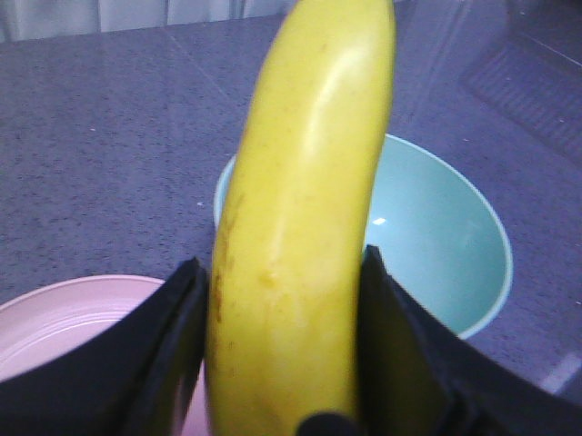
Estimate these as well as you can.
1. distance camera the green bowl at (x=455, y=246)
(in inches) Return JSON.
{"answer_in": 13.3}
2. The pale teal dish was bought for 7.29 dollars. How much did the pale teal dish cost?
7.29 dollars
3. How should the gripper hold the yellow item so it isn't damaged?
Gently, without squeezing hard.
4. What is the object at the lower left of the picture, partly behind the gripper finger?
It is a round pink dish, like a plate.
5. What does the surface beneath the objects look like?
It is a dark grey, speckled surface, like a countertop.
